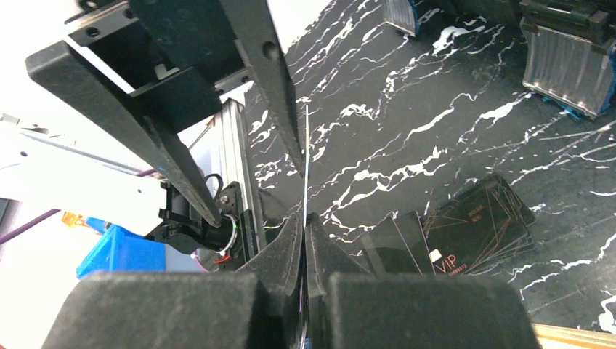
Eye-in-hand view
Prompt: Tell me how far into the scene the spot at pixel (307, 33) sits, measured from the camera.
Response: Roughly 58.8 cm from the viewpoint.

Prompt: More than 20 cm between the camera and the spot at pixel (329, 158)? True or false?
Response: True

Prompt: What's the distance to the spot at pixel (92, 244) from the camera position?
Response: Roughly 88.6 cm from the viewpoint.

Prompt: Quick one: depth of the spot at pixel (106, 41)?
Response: Close to 16.0 cm.

